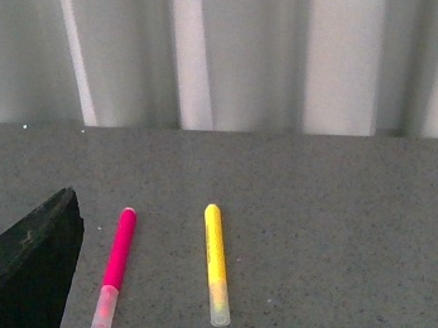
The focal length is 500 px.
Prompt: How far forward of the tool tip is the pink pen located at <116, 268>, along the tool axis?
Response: 9.1 inches

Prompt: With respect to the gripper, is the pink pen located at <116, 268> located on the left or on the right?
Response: left

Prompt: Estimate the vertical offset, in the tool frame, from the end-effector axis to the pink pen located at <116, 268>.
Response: 11.3 inches down

